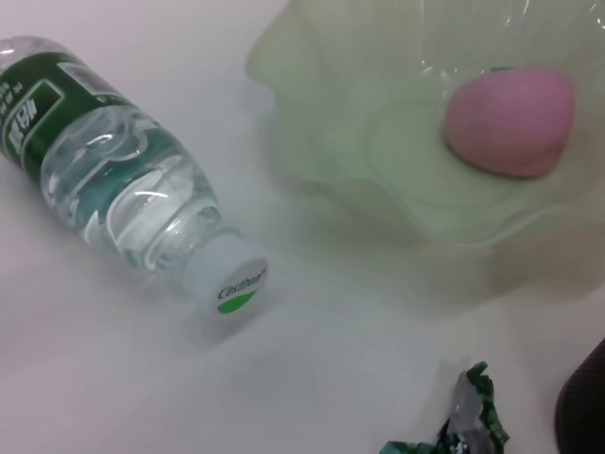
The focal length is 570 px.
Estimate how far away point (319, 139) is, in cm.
32.2
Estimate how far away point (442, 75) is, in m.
0.359
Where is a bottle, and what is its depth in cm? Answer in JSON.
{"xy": [124, 181], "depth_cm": 23.4}
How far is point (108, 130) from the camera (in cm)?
24.4
